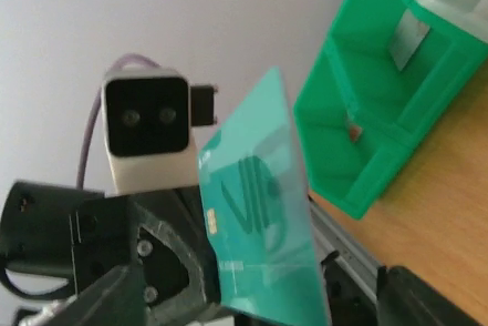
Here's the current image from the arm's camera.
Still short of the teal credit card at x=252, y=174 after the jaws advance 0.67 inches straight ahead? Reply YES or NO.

YES

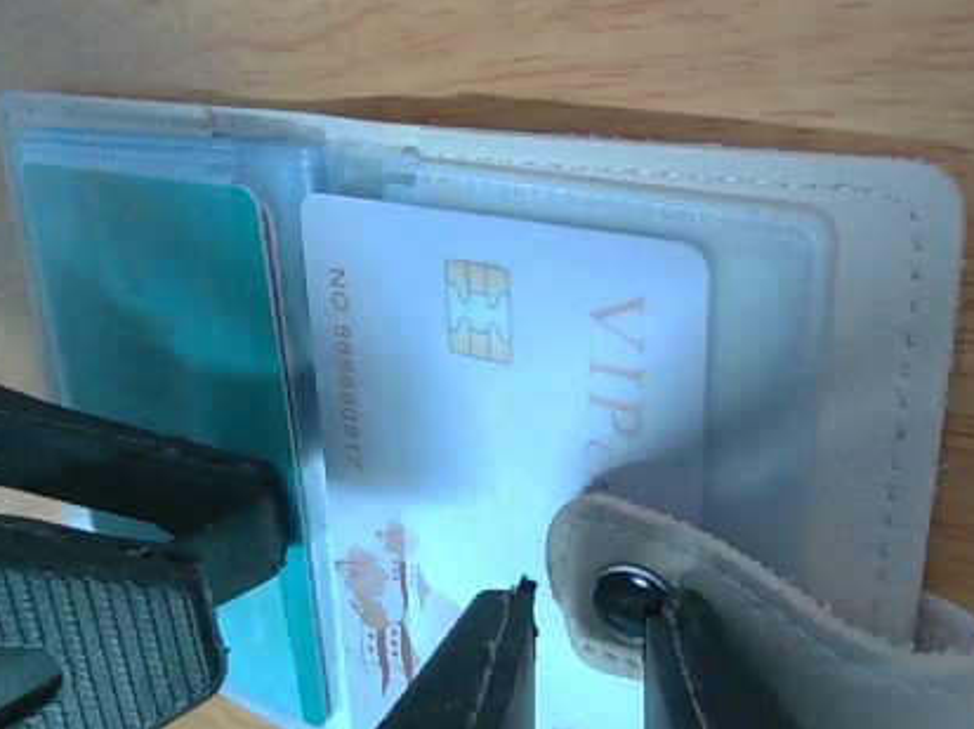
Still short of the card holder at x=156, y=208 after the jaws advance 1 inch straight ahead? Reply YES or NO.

YES

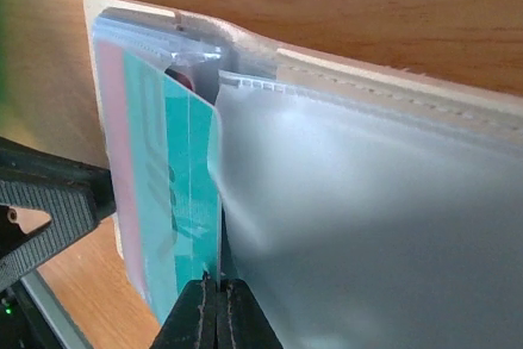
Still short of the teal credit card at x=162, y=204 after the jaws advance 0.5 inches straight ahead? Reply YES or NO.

YES

